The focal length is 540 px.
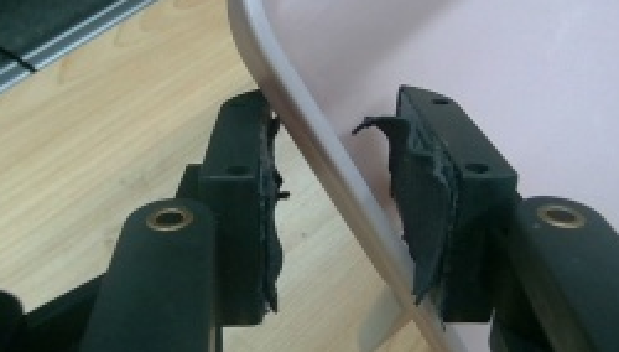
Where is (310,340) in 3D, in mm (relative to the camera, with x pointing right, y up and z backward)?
(0, -77, -255)

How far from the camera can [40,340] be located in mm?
66

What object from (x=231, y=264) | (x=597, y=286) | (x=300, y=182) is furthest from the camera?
(x=300, y=182)

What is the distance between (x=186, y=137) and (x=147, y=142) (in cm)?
2.2

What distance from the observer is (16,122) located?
306mm

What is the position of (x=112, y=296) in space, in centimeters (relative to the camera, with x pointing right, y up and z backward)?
(-2.2, -1.3, -6.1)

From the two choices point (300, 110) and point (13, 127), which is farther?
point (13, 127)

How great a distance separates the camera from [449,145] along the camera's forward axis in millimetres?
84

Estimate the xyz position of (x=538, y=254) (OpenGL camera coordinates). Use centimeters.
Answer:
(2.8, -1.0, -6.7)

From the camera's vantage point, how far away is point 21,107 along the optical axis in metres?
0.311

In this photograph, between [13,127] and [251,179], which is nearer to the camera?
[251,179]

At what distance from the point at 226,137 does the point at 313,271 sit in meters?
0.187

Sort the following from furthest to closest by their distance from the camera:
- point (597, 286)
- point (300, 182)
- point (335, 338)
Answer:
point (300, 182), point (335, 338), point (597, 286)

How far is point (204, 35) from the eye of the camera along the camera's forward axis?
341 mm

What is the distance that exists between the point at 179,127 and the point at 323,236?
0.344 ft

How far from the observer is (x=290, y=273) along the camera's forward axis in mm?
269

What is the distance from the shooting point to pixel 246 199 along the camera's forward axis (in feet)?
0.267

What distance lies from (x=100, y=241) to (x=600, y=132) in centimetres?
23.0

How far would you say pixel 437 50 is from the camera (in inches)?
5.10

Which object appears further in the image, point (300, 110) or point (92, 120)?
point (92, 120)

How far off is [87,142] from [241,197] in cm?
24.9

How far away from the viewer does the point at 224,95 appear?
1.048 feet
